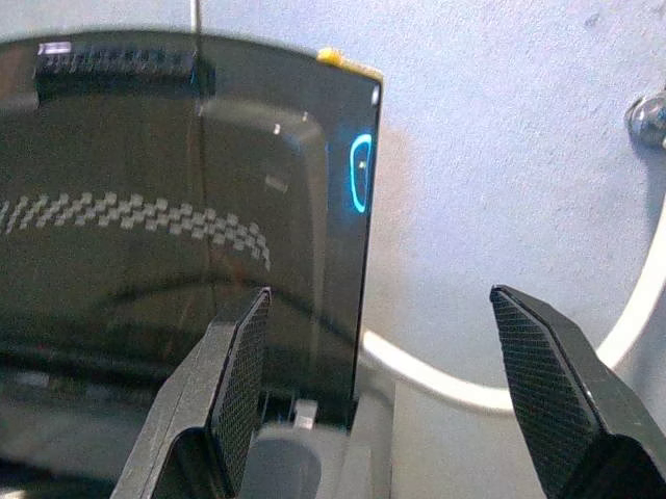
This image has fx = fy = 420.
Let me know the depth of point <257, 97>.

Roughly 29.3 cm.

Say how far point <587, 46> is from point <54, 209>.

Roughly 49.7 cm.

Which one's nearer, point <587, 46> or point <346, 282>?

Point <346, 282>.

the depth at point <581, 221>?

Roughly 41.9 cm.

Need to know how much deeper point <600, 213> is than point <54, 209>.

Roughly 6.5 cm.

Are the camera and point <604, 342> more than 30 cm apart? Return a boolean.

True

